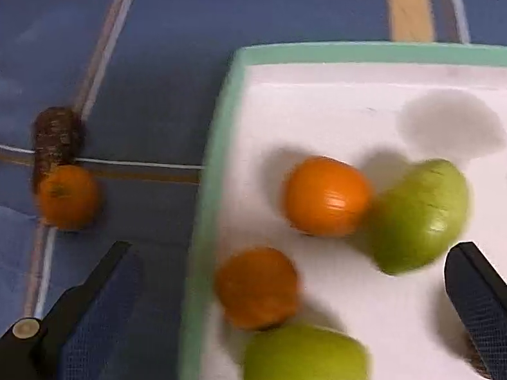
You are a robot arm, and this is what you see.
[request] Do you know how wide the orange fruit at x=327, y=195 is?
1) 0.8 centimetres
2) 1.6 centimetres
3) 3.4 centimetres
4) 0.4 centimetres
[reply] 3
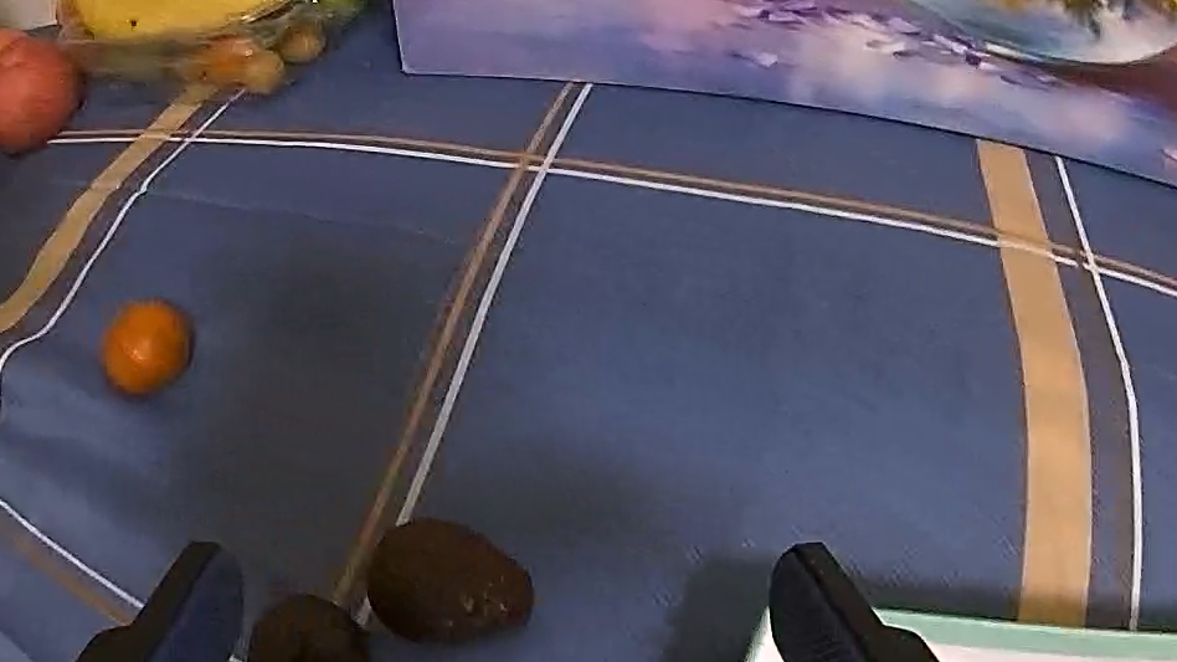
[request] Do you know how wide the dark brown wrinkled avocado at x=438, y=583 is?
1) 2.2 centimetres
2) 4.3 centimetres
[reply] 2
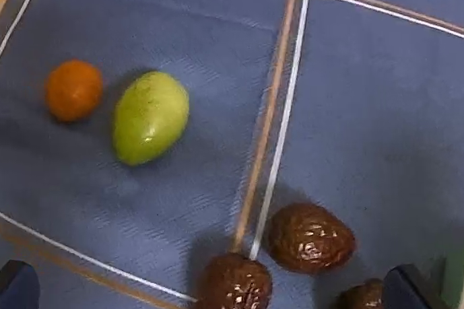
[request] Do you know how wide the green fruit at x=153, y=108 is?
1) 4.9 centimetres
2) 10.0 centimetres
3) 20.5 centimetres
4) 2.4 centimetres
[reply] 1
